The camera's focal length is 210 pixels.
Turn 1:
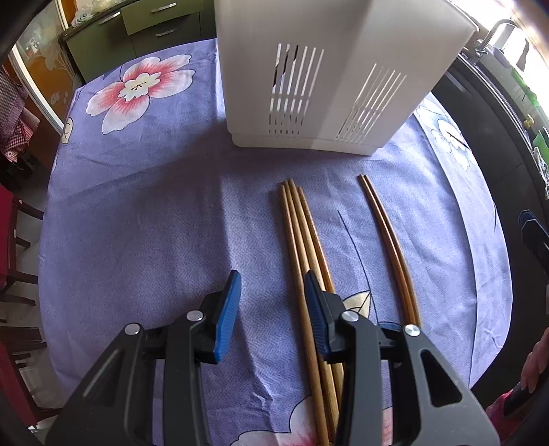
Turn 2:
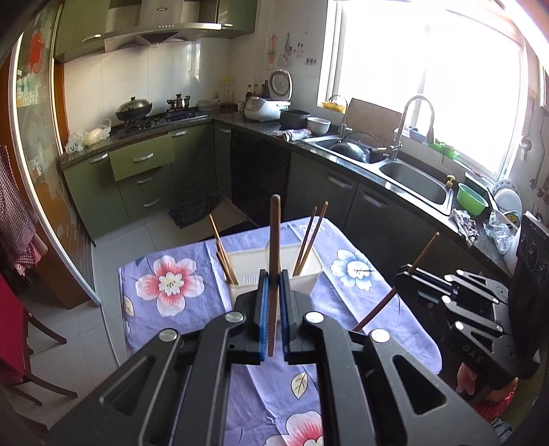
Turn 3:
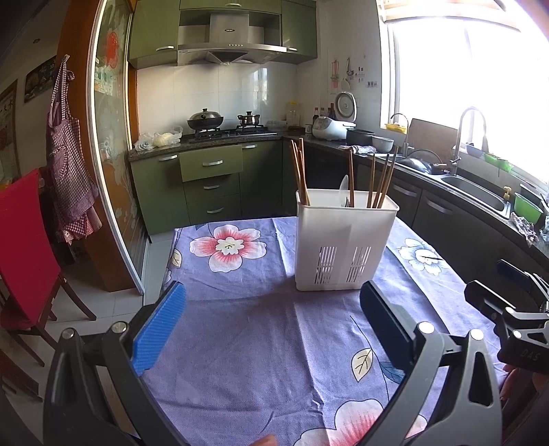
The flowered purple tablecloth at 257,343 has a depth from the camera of 25.3 cm.
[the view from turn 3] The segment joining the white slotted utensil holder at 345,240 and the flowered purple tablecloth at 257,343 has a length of 18.5 cm.
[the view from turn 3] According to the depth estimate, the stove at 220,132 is 174.0 cm from the camera.
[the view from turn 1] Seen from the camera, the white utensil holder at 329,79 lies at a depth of 9.5 cm.
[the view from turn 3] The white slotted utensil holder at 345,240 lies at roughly 27.8 cm from the camera.
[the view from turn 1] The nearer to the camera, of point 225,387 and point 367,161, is point 225,387.
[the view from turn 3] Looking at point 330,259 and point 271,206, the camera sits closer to point 330,259.
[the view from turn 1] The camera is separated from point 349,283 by 13.9 cm.
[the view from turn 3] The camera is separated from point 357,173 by 103.5 cm.
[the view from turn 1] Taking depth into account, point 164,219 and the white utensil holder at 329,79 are 14.4 cm apart.
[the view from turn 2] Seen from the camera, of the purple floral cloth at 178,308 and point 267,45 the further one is point 267,45.
